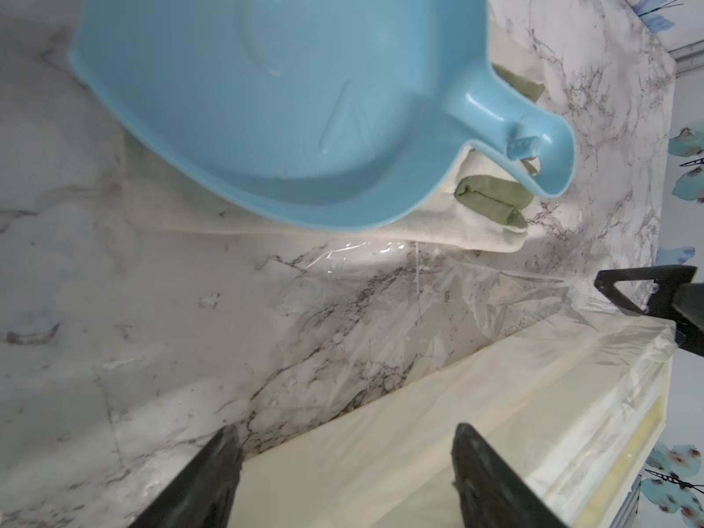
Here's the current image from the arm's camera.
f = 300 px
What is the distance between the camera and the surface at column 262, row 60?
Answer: ~10.5 centimetres.
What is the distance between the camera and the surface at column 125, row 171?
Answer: ~9.0 centimetres.
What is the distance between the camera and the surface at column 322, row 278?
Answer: ~14.0 centimetres.
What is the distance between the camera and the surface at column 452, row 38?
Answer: ~13.6 centimetres.
